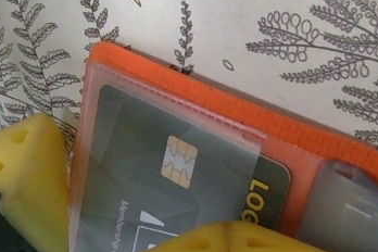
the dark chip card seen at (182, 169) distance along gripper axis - 1.5cm
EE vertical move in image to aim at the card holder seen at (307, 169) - up
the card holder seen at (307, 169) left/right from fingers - right by 1.6cm
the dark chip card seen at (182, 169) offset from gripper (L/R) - left by 1.1cm
